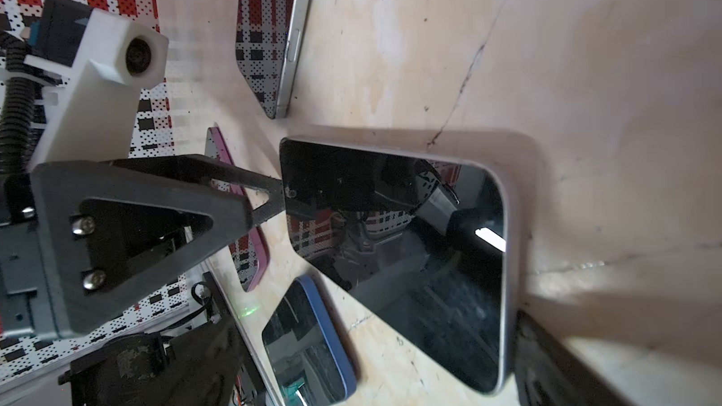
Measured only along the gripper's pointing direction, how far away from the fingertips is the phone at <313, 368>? About 6.0cm along the axis.
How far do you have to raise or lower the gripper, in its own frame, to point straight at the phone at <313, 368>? You'd move 11.6cm down.
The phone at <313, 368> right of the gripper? No
